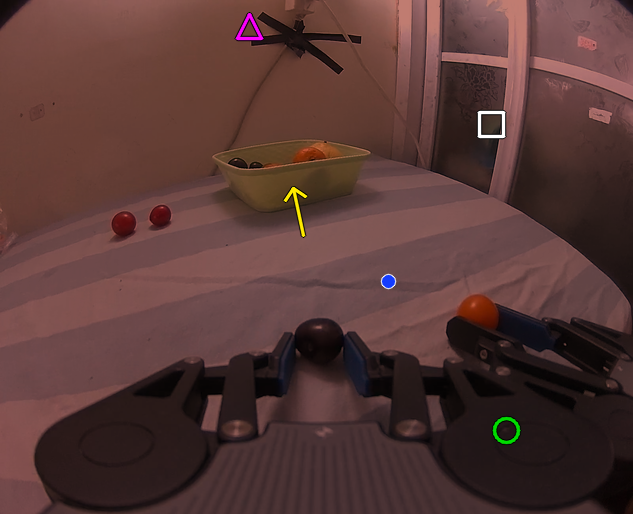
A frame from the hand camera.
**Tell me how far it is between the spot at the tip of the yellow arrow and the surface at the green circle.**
29.0 cm

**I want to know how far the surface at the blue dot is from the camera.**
21.5 cm

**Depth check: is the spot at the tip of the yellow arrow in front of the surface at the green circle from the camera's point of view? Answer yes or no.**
No

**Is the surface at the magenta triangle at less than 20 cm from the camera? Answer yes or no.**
No

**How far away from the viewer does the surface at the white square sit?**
45.0 cm

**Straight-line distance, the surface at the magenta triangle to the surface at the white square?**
48.7 cm

